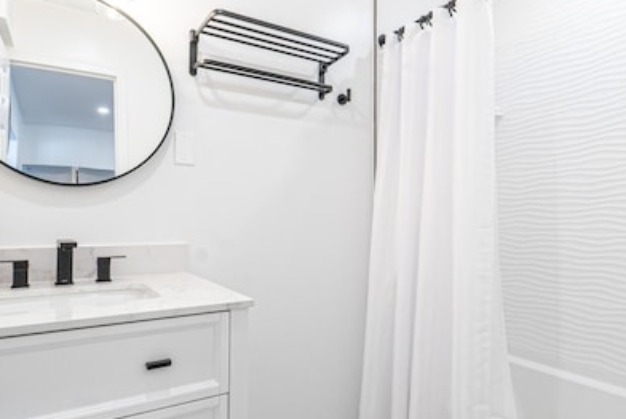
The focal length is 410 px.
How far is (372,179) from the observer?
1.95 m

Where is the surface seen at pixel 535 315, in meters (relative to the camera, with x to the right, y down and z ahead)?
(1.09, 0.52, 1.98)

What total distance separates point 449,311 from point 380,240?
0.43 meters

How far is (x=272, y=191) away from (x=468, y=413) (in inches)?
43.0

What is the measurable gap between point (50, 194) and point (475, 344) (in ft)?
4.93

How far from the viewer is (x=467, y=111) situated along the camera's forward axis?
1.50 metres

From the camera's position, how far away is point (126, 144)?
137 centimetres

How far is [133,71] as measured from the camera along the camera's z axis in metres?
1.38

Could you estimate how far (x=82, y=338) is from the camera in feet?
2.76

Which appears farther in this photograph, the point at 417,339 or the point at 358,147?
the point at 358,147

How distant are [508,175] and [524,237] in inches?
13.2

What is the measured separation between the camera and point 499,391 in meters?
1.45

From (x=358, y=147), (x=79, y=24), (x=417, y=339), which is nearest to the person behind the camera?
(x=79, y=24)

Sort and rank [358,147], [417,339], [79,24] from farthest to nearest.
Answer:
[358,147], [417,339], [79,24]

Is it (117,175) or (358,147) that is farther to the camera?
(358,147)

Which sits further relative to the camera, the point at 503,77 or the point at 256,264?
the point at 503,77

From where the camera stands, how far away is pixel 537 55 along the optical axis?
208 centimetres

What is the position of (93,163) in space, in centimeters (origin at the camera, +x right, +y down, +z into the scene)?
(-71, -15, 132)

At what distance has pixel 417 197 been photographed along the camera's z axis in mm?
1706

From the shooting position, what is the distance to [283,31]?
1.57 m

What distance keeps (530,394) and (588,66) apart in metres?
1.53

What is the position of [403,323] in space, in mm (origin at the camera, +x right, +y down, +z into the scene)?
(377, 479, 1691)

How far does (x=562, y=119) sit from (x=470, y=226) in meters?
0.92
